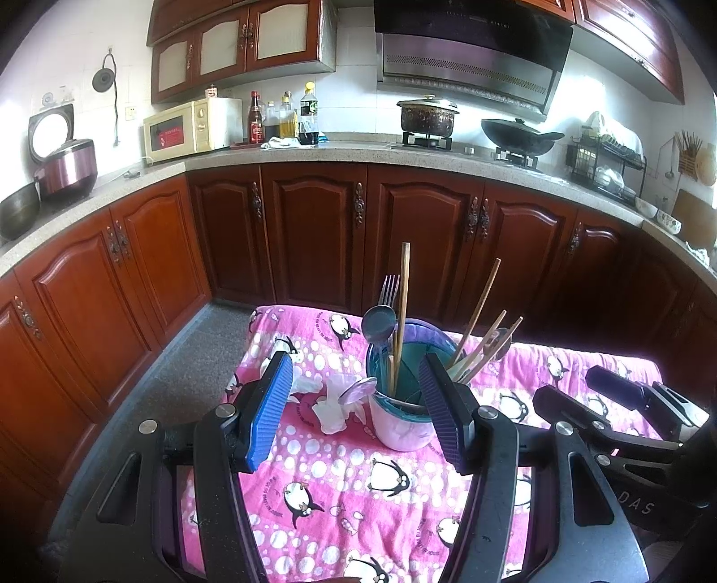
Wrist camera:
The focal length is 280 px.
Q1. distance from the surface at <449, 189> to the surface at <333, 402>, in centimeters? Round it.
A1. Just about 77 centimeters.

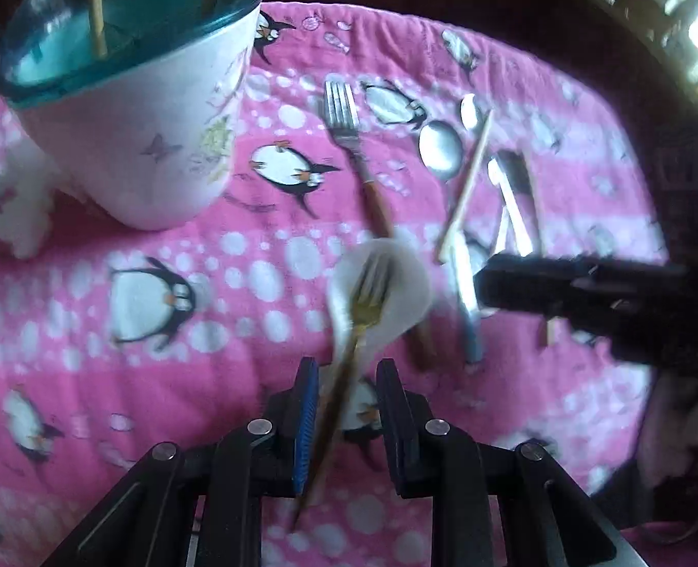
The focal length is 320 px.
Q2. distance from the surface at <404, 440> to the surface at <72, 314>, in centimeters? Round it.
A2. Just about 17 centimeters.

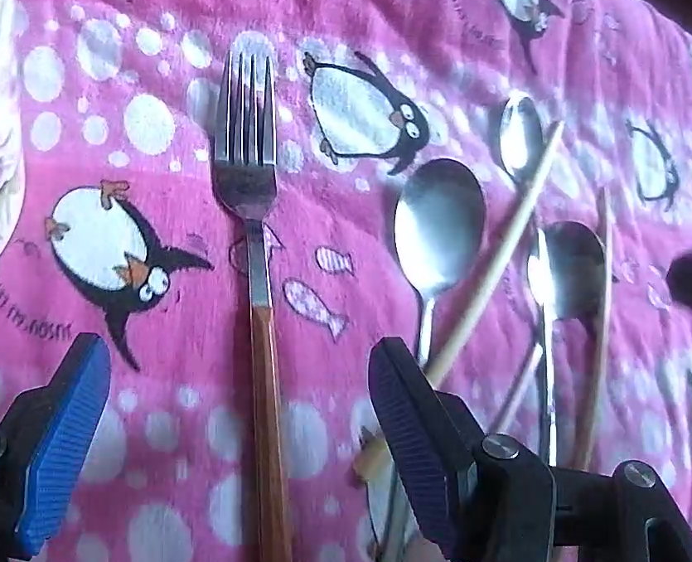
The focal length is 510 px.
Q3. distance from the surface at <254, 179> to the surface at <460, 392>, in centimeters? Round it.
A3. Just about 11 centimeters.

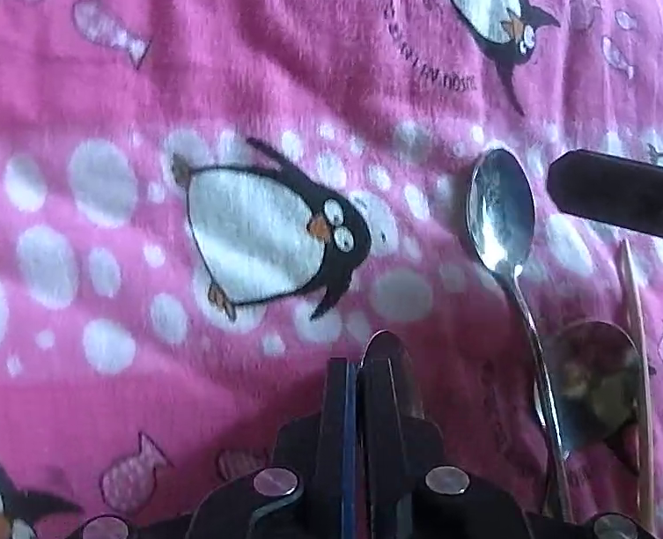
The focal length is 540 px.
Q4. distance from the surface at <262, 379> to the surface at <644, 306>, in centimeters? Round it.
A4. Just about 15 centimeters.

